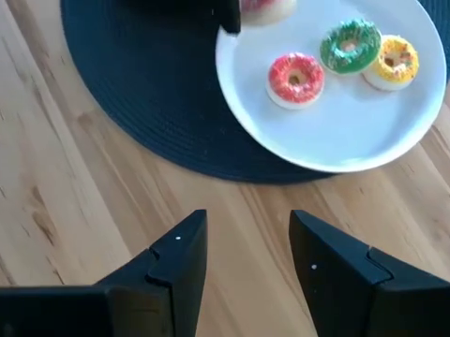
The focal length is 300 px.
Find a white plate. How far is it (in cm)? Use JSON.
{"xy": [364, 124], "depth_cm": 26.3}
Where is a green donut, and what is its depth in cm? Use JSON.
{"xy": [349, 50], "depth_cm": 25.1}
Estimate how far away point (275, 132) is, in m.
0.254
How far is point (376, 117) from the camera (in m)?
0.265
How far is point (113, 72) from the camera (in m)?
0.272
